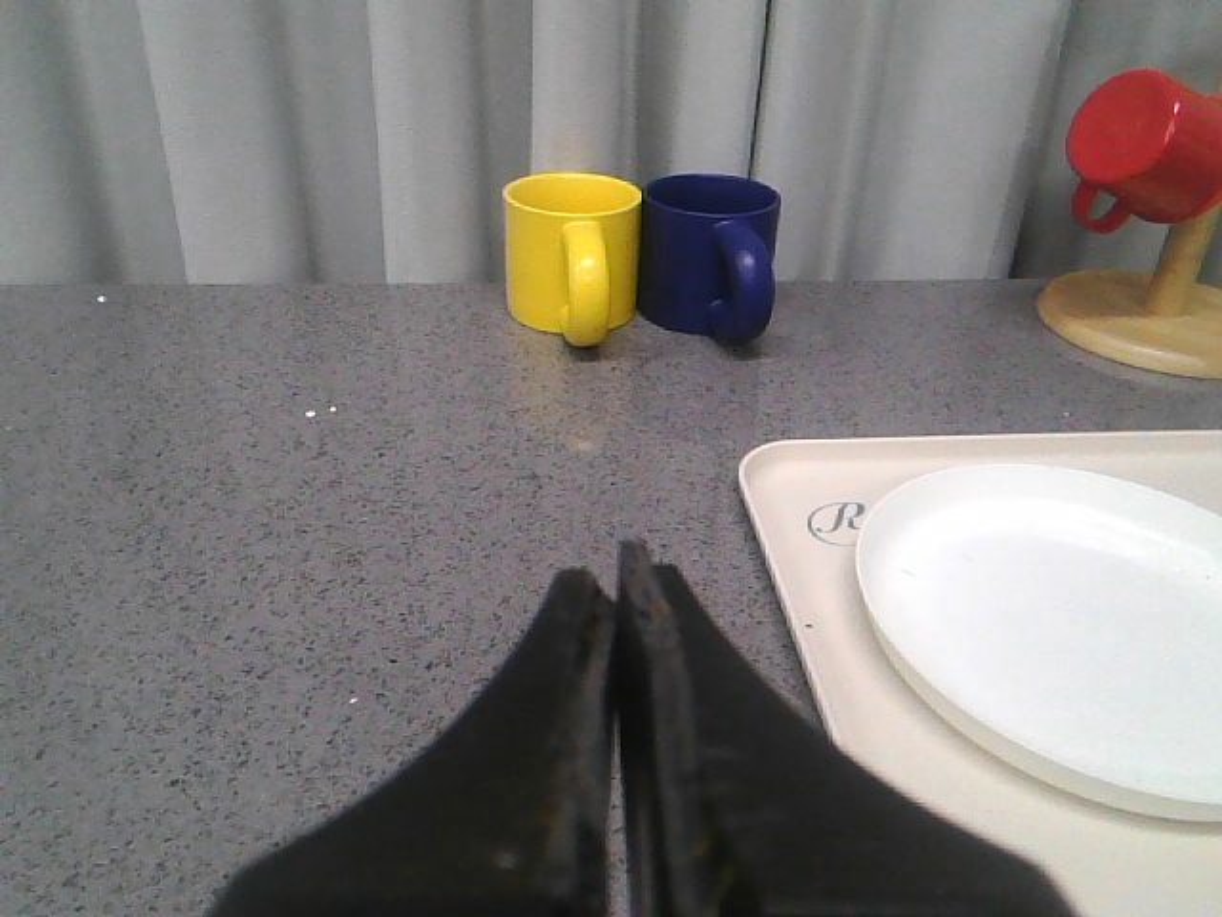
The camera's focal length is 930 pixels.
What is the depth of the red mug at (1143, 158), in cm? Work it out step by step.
Physical size ≈ 8.1 cm
Edges: (1143, 69), (1143, 216)
Size in pixels = 216 - 69 = 147 px
Distance from the camera = focal length × physical size / size in pixels = 930 × 8.1 / 147 = 51.2 cm
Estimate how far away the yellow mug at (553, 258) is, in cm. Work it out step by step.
Physical size ≈ 8.3 cm
Edges: (506, 258), (636, 258)
Size in pixels = 636 - 506 = 130 px
Distance from the camera = focal length × physical size / size in pixels = 930 × 8.3 / 130 = 59.4 cm
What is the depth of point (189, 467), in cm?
46.0
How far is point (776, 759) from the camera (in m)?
0.074
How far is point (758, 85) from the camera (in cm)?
62.0
